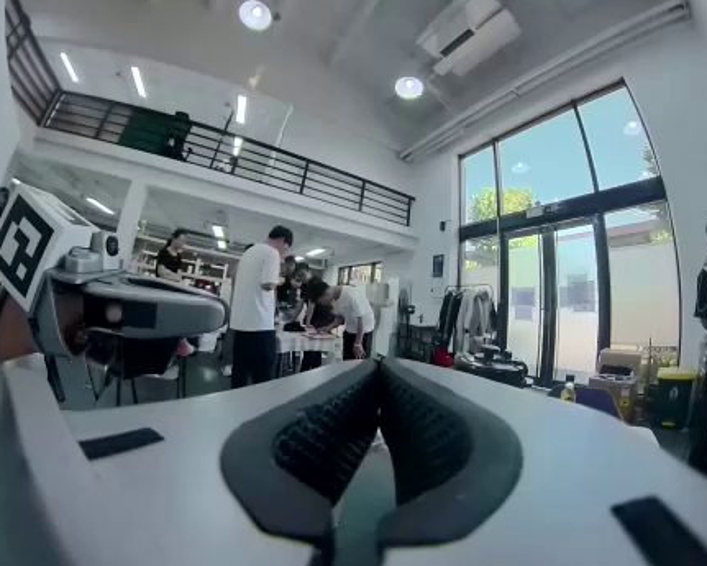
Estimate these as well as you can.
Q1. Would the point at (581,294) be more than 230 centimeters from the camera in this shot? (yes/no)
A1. Yes.

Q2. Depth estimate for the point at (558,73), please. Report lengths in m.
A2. The depth of the point at (558,73) is 2.525 meters.

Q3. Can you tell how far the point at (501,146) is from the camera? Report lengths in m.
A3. The distance between the lens and the point at (501,146) is 4.412 meters.

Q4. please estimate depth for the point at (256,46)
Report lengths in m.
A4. The camera sees the point at (256,46) at a depth of 3.955 meters.

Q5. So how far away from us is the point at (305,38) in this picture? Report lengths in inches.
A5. The point at (305,38) appears at a camera distance of 153.9 inches.

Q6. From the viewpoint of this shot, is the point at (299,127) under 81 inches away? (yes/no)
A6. No.

